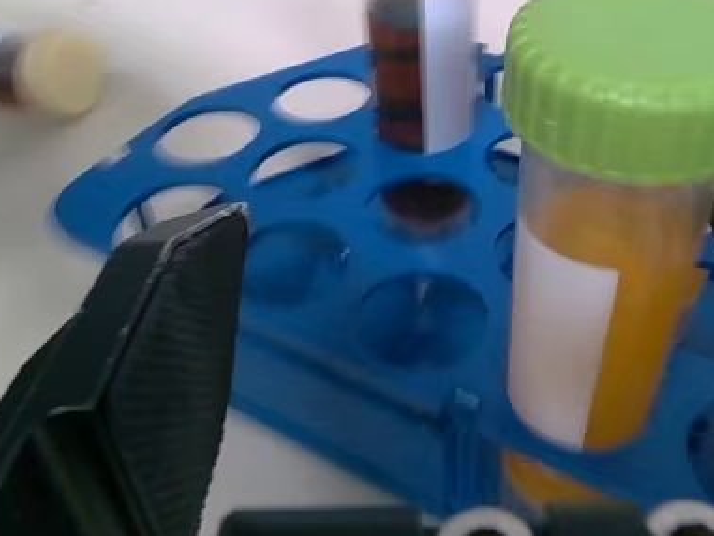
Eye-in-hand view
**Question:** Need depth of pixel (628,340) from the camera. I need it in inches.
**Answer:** 4.0 in

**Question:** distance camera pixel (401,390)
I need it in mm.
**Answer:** 131 mm

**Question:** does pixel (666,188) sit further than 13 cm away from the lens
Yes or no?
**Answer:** No

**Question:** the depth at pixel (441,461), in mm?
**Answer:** 131 mm

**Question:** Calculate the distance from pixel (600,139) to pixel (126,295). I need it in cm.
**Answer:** 5.2 cm

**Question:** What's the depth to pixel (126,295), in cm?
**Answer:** 7.4 cm

